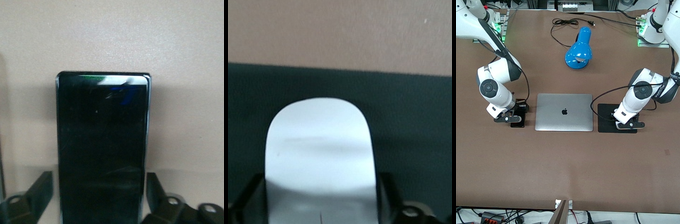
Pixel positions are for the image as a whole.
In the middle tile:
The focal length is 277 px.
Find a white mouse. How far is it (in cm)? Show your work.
Pixel: (319, 156)
Opposite edges: (264, 178), (375, 170)
Size in pixels = sqrt((375 - 264)^2 + (178 - 170)^2) = 111 px
Physical size: about 5.9 cm
Distance = focal length * physical size / size in pixels = 277 * 5.9 / 111 = 14.7 cm
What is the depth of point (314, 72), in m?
0.160
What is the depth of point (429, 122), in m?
0.163
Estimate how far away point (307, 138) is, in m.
0.147
